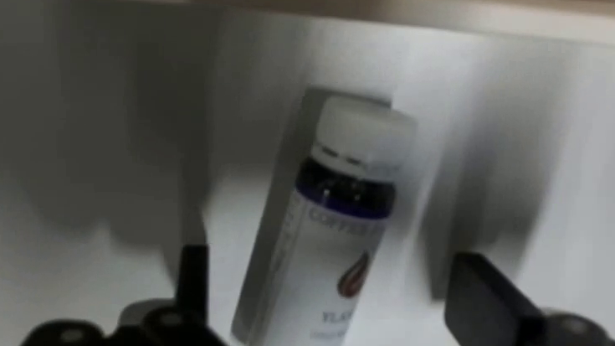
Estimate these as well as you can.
Prompt: At which pixel can you see a small white-labelled bottle, and how far away, in mm?
Response: 318,286, 148 mm

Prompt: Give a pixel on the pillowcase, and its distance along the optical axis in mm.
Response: This photo doesn't show any pillowcase.

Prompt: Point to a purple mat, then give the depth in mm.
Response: I'd need a view that shows the purple mat, and this one doesn't.

